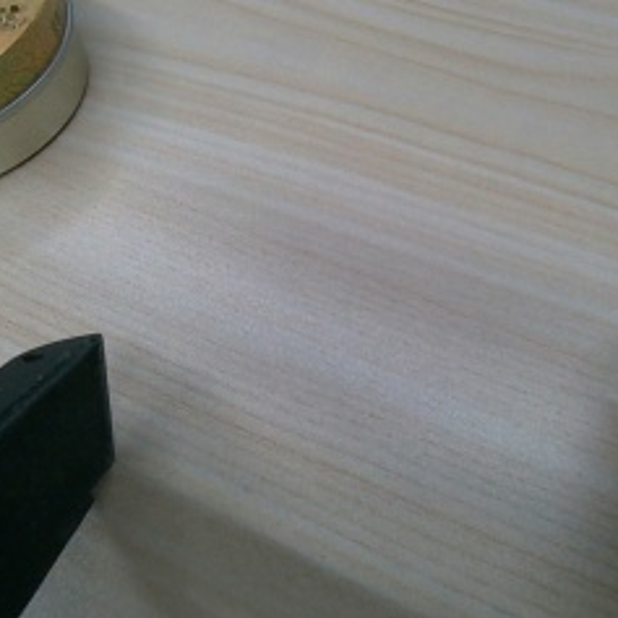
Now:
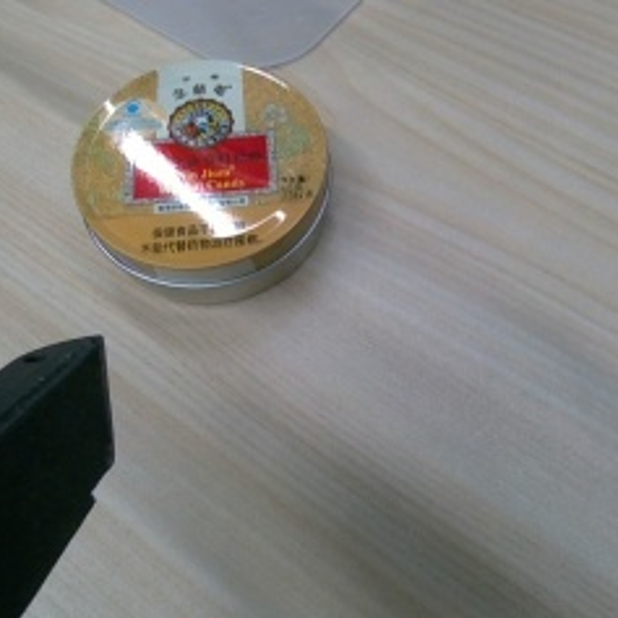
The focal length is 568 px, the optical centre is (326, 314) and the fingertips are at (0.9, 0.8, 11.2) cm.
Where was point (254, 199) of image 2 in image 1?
out of view
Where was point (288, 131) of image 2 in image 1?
out of view
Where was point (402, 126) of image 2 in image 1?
out of view
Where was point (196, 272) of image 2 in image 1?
out of view
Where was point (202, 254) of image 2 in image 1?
out of view
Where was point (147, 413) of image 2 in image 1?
out of view
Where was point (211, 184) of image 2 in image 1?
out of view
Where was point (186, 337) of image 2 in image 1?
out of view
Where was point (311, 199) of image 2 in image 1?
[25, 25]
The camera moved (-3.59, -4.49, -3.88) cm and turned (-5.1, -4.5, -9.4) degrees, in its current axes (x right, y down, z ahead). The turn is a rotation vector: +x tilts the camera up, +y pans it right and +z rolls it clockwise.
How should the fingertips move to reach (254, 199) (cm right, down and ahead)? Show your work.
In image 1: out of view, so can't triangulate
Depth ≈ 14.7 cm
Right of the camera = (x − centre x) × depth ÷ focal length = (254 − 326) × 14.7 ÷ 568 = -1.9 cm
Down from the camera = (y − centre y) × depth ÷ focal length = (199 − 314) × 14.7 ÷ 568 = -3.0 cm
Offset = (right, down, depth) − fingertips = (-1.9, -3.0, 14.7) − (0.9, 0.8, 11.2) = (-2.8, -3.8, 3.5) cm
If I closed now, would that point be between the fingertips? no
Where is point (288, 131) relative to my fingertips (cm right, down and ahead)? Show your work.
In image 1: out of view, so can't triangulate
Depth ≈ 15.6 cm
Right of the camera = (x − centre x) × depth ÷ focal length = (288 − 326) × 15.6 ÷ 568 = -1.0 cm
Down from the camera = (y − centre y) × depth ÷ focal length = (131 − 314) × 15.6 ÷ 568 = -5.0 cm
Offset = (right, down, depth) − fingertips = (-1.0, -5.0, 15.6) − (0.9, 0.8, 11.2) = (-1.9, -5.8, 4.4) cm
If I closed now, would that point be between the fingertips? no
